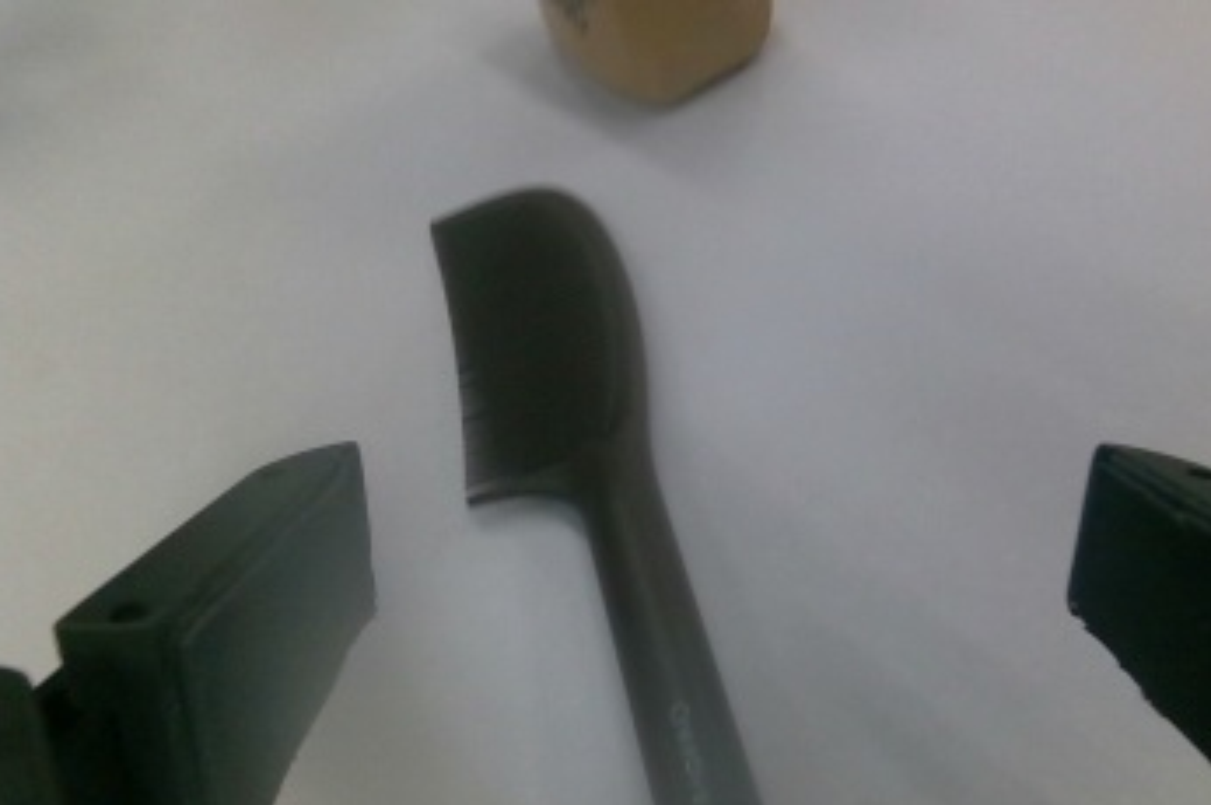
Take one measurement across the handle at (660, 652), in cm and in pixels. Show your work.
Real span ≈ 1.8 cm
Edges: (621, 664), (705, 639)
Span in the image = √((705 - 621)² + (664 - 639)²) = 88 px
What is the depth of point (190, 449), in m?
0.211
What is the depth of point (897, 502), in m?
0.174
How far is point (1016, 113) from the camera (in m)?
0.232
